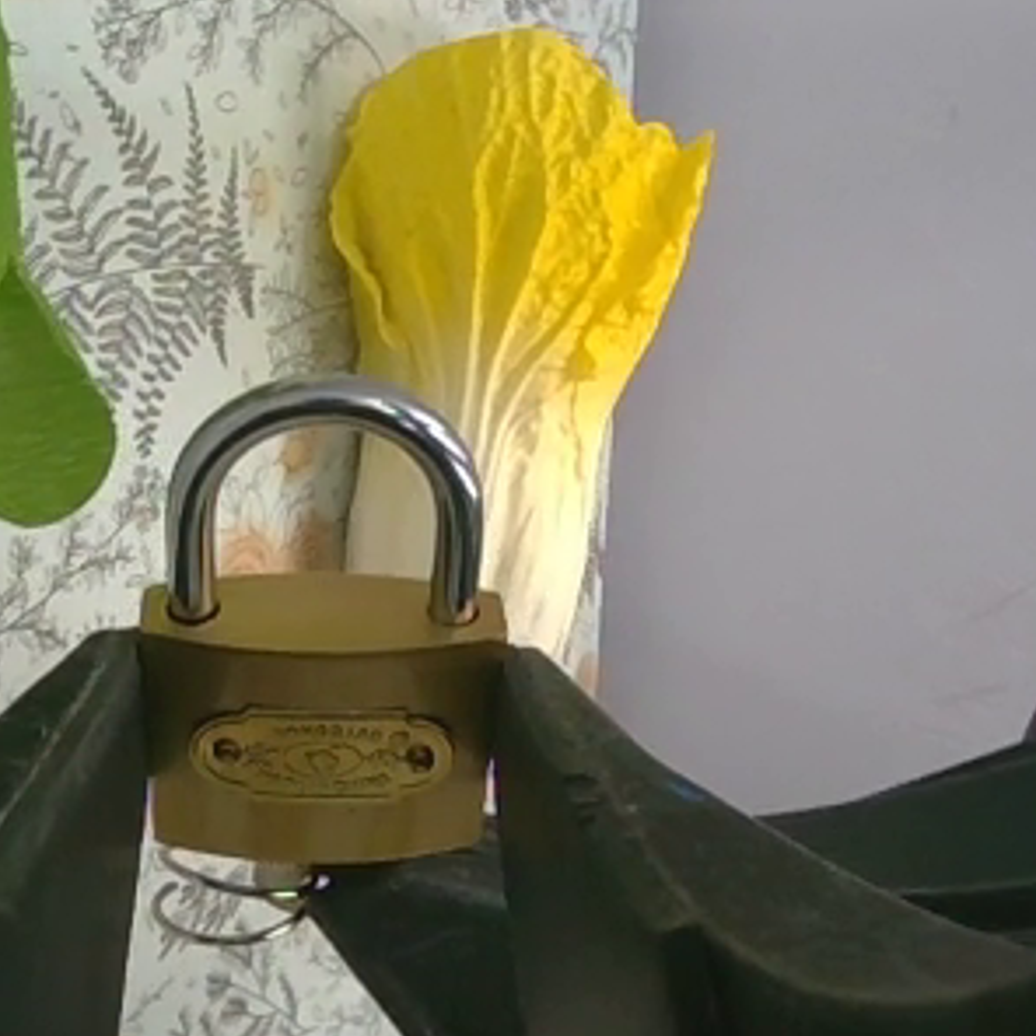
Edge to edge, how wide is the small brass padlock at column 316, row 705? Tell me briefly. Around 3.6 cm across.
